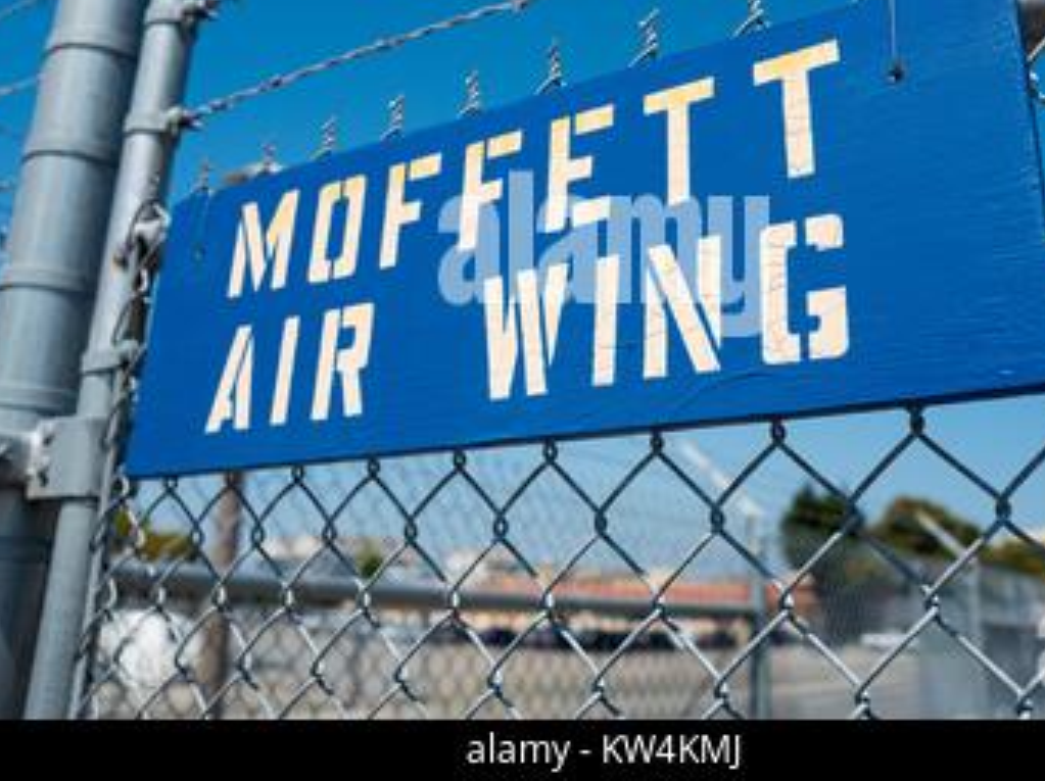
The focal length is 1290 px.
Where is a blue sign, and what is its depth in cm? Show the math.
Location: (635, 252)
Opposite edges: (148, 362), (1040, 169)
Apparent span = √((1040 − 148)² + (362 − 169)²) = 913 px
Real span ≈ 68.5 cm
Distance from the camera = focal length × real span ÷ apparent span = 1290 × 68.5 ÷ 913 = 96.8 cm
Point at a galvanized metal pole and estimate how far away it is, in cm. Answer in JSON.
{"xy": [117, 292], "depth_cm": 132.7}
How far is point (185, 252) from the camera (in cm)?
128.0
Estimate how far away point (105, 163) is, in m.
1.388
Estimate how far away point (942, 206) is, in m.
0.870
